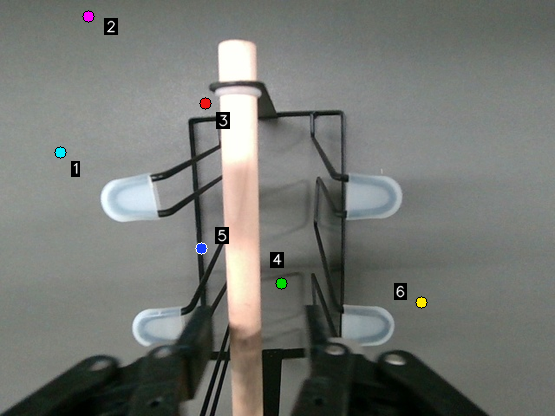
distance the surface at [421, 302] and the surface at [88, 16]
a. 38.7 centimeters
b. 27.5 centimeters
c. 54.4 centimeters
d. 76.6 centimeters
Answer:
a. 38.7 centimeters
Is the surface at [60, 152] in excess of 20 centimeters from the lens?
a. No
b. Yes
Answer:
b. Yes
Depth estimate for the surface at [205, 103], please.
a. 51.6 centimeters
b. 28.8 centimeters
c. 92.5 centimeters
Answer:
b. 28.8 centimeters
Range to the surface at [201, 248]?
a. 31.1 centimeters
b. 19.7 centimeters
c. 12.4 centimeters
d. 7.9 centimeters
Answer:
a. 31.1 centimeters
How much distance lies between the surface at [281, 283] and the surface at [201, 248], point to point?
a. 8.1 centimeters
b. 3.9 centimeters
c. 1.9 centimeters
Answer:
a. 8.1 centimeters
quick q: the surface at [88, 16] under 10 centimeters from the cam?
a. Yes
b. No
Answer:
b. No
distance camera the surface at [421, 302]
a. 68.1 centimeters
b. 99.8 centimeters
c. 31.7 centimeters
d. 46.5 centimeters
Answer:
c. 31.7 centimeters
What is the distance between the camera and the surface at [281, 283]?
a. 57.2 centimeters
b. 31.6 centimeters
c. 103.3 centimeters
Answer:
b. 31.6 centimeters
